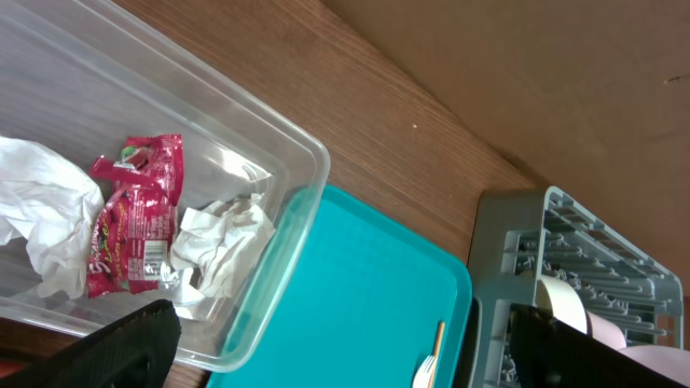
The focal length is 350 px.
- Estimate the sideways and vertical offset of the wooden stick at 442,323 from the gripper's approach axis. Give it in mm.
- The sideways and vertical offset from the gripper's axis to the wooden stick at 442,323 is 130 mm right and 291 mm down.
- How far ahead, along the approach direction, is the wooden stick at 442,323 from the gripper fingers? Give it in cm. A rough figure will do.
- Looks like 28 cm.
